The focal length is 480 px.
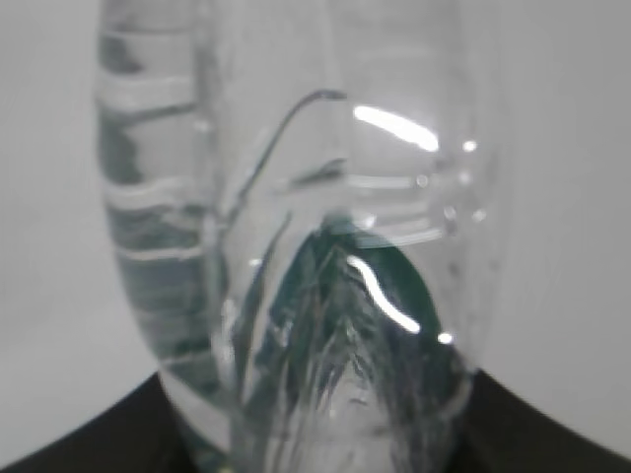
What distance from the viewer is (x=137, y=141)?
1.034ft

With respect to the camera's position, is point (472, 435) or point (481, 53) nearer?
point (472, 435)

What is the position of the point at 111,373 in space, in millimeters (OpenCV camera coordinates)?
(-144, 108, 340)

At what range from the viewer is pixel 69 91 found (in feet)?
0.94

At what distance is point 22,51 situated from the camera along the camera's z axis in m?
0.25

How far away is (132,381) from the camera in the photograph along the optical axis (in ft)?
1.20

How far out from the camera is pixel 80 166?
298 millimetres

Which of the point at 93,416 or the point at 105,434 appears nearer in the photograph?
the point at 105,434

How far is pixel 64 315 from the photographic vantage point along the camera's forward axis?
0.29 m

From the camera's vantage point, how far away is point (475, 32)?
1.126 feet

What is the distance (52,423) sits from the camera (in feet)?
0.93

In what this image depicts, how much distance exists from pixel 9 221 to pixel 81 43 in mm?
118

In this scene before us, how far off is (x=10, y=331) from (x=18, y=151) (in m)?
0.09

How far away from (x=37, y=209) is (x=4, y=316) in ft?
0.19

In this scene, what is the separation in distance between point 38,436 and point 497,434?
290 mm

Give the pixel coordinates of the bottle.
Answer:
(297, 226)

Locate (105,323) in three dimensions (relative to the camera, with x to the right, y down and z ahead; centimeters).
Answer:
(-14.4, 7.1, 33.1)

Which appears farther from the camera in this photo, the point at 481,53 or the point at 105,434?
the point at 481,53
